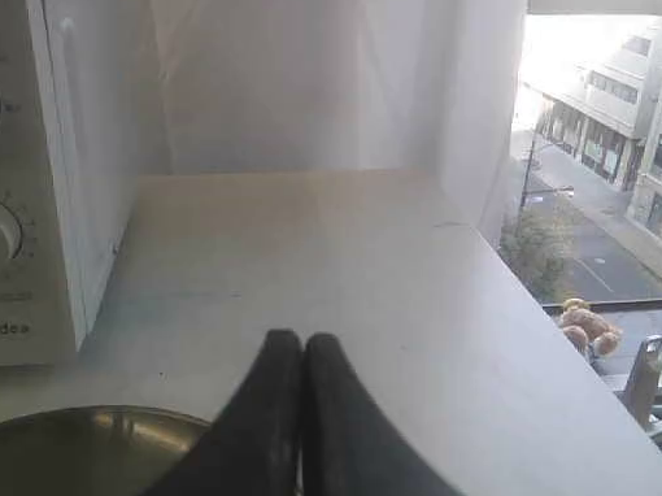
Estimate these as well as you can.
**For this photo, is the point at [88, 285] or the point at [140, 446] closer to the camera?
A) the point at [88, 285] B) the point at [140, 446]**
B)

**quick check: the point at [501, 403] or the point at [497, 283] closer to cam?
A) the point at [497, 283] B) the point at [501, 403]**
B)

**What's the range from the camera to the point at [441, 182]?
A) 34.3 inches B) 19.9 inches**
A)

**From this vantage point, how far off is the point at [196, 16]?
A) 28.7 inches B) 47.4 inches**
A)

